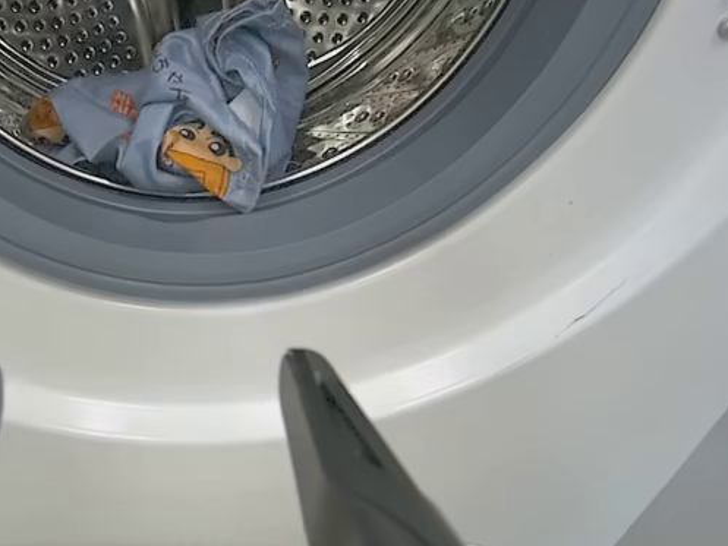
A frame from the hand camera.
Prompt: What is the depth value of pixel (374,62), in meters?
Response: 0.599 m

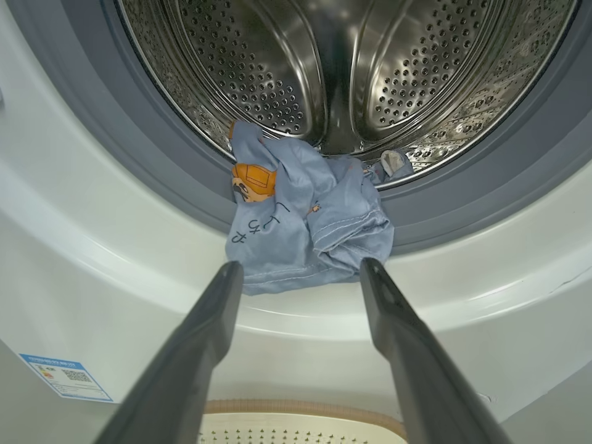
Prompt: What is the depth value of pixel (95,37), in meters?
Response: 0.148 m

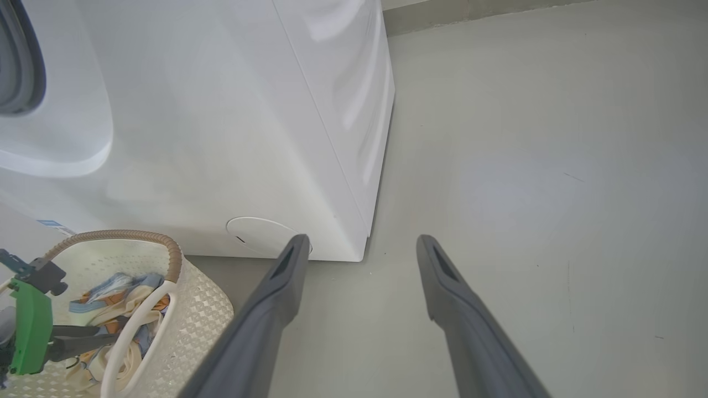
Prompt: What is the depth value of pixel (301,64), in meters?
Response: 0.189 m

